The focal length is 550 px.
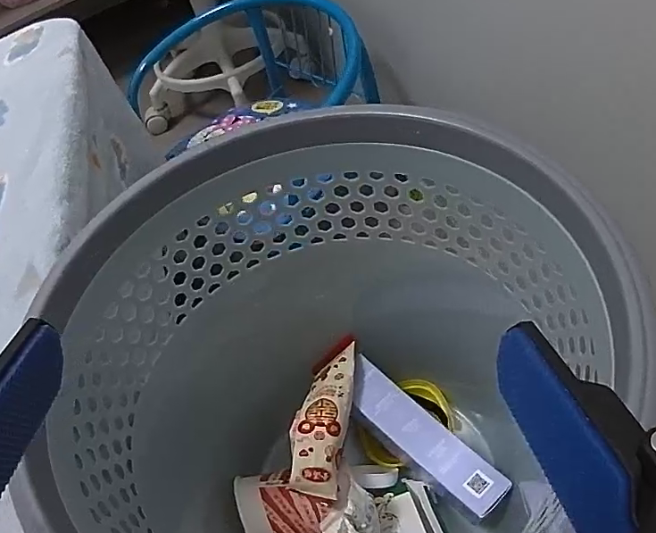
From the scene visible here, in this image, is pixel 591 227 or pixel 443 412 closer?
pixel 591 227

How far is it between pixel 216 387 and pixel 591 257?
24.9 centimetres

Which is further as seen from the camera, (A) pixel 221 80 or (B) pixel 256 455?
(A) pixel 221 80

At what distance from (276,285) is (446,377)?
0.152 m

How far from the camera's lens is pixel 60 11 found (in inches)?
42.40

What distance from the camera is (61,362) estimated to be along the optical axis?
10.8cm

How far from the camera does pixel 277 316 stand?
14.09 inches

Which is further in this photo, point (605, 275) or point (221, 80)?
point (221, 80)

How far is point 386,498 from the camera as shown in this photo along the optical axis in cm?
37.2

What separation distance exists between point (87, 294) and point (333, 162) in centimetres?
14.5

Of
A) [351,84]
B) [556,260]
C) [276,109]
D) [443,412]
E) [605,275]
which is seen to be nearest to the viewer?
[605,275]

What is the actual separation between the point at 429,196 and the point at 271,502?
0.225 metres

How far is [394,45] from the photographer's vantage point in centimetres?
64.4

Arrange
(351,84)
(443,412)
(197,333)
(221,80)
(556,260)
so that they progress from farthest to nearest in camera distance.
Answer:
(221,80) > (351,84) > (443,412) > (197,333) > (556,260)

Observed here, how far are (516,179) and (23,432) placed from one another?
21.5 cm

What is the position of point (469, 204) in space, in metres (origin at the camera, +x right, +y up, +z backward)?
(0.072, 0.030, -0.271)

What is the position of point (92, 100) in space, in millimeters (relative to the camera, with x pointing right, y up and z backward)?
(-211, 144, -441)

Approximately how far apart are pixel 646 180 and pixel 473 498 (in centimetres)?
23.1

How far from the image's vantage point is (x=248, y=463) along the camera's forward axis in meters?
0.405

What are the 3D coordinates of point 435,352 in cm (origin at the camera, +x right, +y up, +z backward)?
(7.5, -6.1, -37.9)

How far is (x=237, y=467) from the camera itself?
15.40 inches

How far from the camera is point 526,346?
0.348 ft

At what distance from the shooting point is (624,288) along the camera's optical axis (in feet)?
0.576
